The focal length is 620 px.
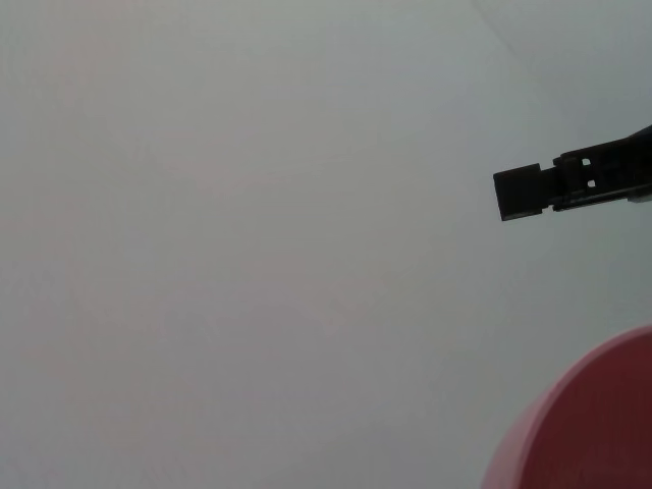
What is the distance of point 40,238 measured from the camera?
436mm

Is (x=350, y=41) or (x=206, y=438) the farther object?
(x=350, y=41)

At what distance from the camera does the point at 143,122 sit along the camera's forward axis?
1.609 feet

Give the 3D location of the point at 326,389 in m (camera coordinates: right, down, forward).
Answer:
(0.005, 0.104, 0.453)

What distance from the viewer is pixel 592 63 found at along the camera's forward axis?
616 millimetres

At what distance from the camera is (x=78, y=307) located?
0.427m

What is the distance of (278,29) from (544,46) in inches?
10.54

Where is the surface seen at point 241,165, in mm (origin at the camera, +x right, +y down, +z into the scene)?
(-62, -66, 499)

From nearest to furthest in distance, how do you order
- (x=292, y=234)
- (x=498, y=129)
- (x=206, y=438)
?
(x=206, y=438), (x=292, y=234), (x=498, y=129)

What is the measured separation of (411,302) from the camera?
493mm

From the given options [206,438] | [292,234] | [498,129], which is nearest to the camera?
[206,438]

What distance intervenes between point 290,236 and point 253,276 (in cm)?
4.5

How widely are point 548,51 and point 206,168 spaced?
1.199 ft

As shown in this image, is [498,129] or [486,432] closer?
[486,432]

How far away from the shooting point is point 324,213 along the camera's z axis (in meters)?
0.504

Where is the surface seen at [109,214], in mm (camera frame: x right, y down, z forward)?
(-153, -24, 457)

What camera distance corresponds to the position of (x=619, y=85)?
610mm

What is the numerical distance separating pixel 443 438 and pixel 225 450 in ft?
0.515

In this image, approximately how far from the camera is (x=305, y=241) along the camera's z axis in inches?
19.33

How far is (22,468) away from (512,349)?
1.165 ft

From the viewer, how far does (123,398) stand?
1.367 feet

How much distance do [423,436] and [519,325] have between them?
0.402 ft

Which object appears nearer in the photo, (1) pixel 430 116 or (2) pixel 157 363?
(2) pixel 157 363
